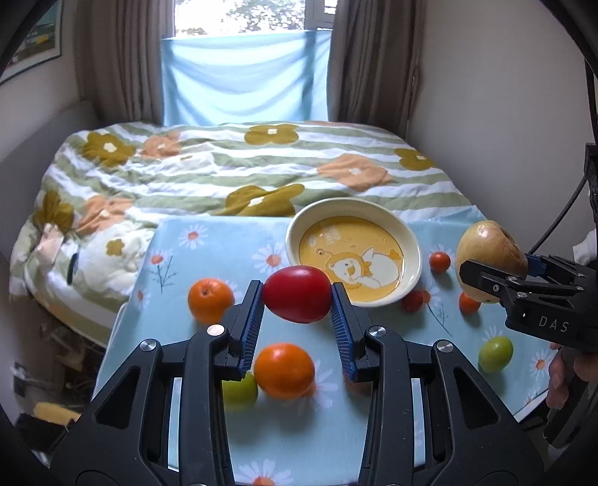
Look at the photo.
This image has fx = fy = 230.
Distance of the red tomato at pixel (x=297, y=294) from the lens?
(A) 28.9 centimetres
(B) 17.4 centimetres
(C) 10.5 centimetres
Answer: (C)
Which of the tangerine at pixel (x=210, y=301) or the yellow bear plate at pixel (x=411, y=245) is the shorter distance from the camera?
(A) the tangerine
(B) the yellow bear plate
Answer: (A)
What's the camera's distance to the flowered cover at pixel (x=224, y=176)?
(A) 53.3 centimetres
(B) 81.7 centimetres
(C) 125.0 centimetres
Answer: (B)
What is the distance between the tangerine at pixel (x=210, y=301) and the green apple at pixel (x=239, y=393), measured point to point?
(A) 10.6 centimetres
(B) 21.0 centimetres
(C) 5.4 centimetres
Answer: (A)
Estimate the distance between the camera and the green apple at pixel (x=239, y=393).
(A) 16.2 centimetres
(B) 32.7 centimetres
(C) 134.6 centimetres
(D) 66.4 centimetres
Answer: (A)
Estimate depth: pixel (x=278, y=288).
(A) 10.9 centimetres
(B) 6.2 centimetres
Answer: (A)
